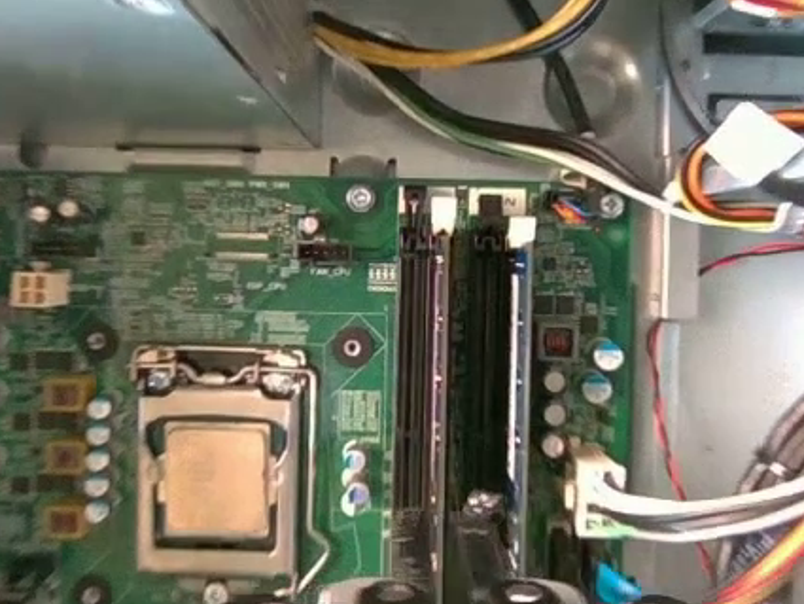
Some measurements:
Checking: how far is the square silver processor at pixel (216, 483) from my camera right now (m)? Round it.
0.21 m.

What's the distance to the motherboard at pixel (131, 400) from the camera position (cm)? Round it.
22 cm.

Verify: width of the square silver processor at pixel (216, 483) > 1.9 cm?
Yes.

